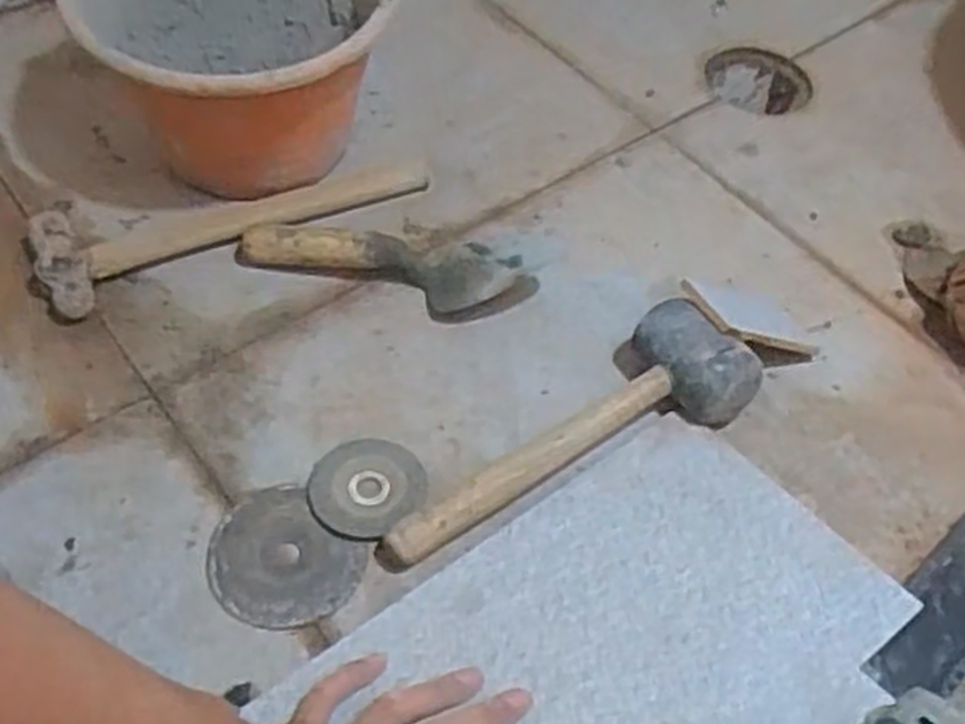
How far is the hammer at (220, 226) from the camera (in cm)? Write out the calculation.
Edge pixels: (27, 238), (428, 185)
Actual span parallel to the image plane ~ 32.1 cm
Span in the image = sqrt((428 - 27)**2 + (238 - 185)**2) = 404 px
Focal length ~ 1000 px
Depth = focal length * actual span / span in the image = 1000 * 32.1 / 404 = 79.5 cm
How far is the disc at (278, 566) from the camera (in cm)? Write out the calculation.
Edge pixels: (228, 514), (337, 610)
Actual span parallel to the image plane ~ 9.3 cm
Span in the image = sqrt((337 - 228)**2 + (610 - 514)**2) = 145 px
Depth = focal length * actual span / span in the image = 1000 * 9.3 / 145 = 64.1 cm
